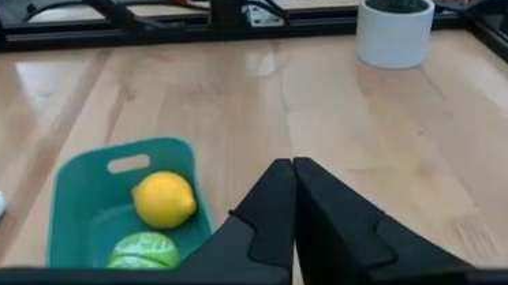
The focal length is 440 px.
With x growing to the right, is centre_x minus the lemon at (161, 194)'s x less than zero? No.
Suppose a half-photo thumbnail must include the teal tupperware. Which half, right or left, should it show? Left.
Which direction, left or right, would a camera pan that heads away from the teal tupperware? Right.
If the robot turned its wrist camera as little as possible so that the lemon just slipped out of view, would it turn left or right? Right.
